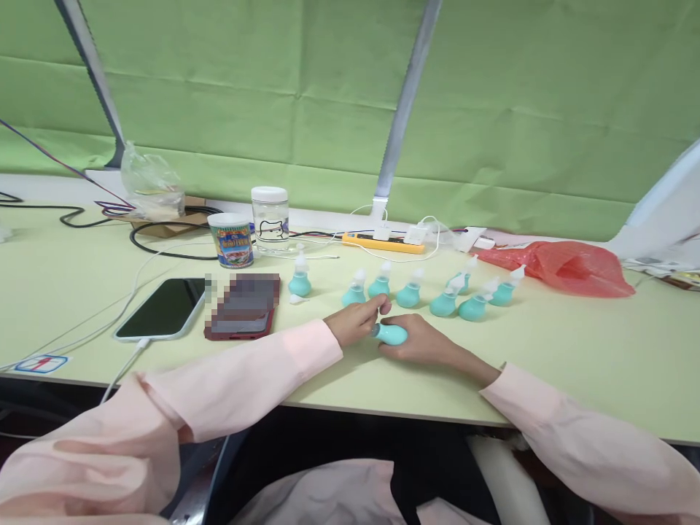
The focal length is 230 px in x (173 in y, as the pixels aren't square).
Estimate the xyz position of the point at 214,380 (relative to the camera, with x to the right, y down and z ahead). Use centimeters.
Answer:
(-12.1, 13.9, 20.2)

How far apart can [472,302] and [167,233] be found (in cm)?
68.4

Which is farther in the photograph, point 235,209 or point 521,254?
point 235,209

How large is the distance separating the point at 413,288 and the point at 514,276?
185 millimetres

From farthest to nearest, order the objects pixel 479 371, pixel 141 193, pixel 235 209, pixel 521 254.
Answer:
1. pixel 235 209
2. pixel 521 254
3. pixel 141 193
4. pixel 479 371

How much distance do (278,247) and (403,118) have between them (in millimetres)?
530

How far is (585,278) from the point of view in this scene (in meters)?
0.581

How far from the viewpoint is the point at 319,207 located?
26.09 inches

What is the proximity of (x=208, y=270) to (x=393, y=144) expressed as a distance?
0.615 meters

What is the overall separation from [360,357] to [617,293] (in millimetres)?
627

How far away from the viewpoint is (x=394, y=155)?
2.123 feet

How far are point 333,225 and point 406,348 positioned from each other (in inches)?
20.45

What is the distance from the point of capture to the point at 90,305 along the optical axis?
0.398 metres

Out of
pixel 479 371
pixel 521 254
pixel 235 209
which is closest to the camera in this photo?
pixel 479 371

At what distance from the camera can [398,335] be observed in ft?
0.897

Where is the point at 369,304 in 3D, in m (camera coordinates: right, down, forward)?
(0.023, 0.065, 0.271)

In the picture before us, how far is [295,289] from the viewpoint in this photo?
0.377m

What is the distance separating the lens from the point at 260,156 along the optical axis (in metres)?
0.605

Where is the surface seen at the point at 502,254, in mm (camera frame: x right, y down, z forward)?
(392, -27, 615)

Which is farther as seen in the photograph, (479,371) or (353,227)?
(353,227)

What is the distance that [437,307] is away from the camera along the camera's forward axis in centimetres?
37.7

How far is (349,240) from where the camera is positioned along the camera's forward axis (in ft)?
2.011
